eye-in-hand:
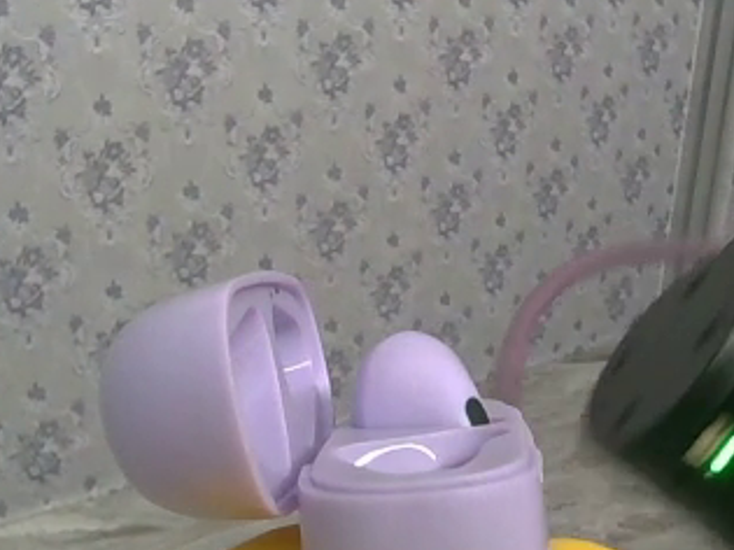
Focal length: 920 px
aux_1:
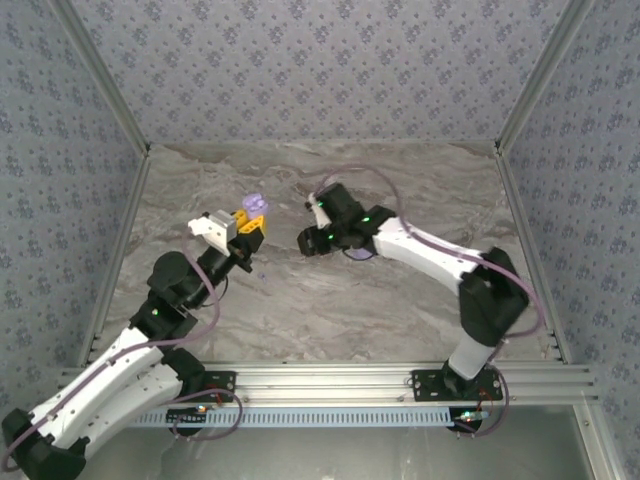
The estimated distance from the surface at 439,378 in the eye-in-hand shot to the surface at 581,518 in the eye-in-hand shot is 60.2 centimeters.
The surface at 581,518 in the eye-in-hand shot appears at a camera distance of 65.3 centimeters.
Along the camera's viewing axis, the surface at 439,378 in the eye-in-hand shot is 9.3 centimeters out.
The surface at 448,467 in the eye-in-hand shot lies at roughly 7.6 centimeters from the camera.
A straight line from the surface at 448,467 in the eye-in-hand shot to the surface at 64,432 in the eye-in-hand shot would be 63.7 centimeters long.
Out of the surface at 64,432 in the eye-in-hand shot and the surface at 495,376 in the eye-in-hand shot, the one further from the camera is the surface at 495,376 in the eye-in-hand shot.
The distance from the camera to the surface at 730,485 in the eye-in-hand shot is 18.6 centimeters.
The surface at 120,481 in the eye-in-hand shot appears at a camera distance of 70.5 centimeters.
